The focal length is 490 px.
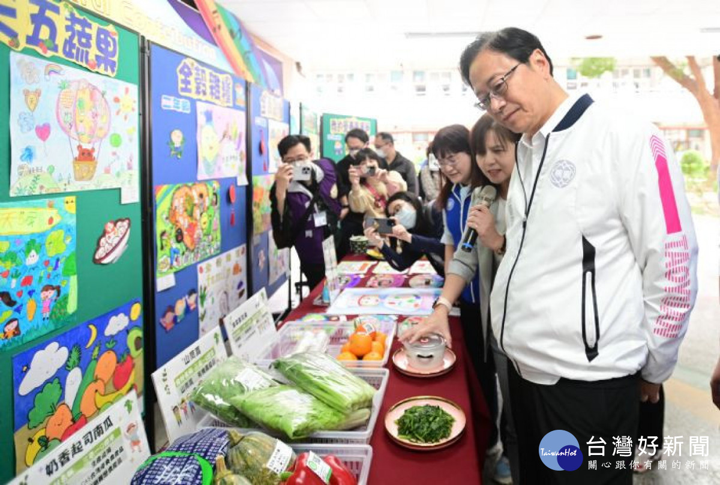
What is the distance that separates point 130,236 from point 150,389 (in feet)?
2.56

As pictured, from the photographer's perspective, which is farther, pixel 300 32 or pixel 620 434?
pixel 300 32

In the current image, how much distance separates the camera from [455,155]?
1.98m

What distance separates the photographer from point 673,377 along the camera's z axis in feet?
10.8

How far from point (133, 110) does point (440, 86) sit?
8.63m

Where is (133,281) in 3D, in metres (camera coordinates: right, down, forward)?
(-1.08, 0.18, 2.36)

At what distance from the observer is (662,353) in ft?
3.43

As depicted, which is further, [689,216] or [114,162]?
[114,162]

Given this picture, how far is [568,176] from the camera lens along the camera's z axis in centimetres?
105

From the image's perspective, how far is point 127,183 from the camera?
2285mm

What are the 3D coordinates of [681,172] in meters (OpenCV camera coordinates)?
(0.67, -0.15, 1.04)

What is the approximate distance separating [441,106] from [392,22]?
511 centimetres

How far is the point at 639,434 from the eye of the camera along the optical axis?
84.2 inches

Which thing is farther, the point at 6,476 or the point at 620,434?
the point at 6,476

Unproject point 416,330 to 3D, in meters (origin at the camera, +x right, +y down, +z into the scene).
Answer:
(0.18, 0.27, 1.53)

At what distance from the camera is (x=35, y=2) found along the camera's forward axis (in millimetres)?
1711

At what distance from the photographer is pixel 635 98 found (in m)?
10.5

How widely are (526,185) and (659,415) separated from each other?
60.7 inches

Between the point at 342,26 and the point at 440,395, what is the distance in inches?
201

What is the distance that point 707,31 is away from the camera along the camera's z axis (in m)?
6.08

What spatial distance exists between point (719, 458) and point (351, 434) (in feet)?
7.13

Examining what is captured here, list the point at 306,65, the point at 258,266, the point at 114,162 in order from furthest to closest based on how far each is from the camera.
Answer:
the point at 306,65
the point at 258,266
the point at 114,162

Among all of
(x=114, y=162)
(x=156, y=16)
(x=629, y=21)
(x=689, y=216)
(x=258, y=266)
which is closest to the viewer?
(x=689, y=216)
